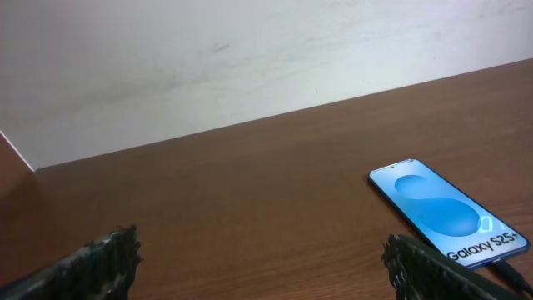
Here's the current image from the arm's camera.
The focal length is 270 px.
Question: To center the gripper on the phone located at (455, 225), go left or right? Tell me briefly.
Answer: Going by the photo, right.

